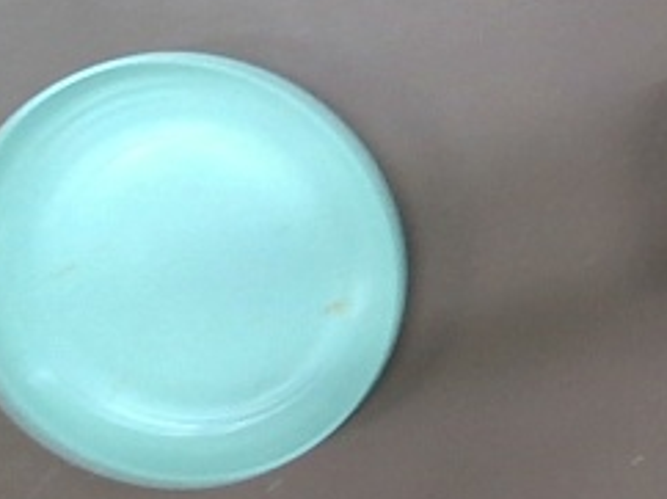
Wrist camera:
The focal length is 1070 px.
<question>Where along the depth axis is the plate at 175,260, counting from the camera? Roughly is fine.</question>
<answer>49 centimetres</answer>
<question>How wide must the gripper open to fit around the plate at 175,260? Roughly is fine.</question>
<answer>20 centimetres</answer>
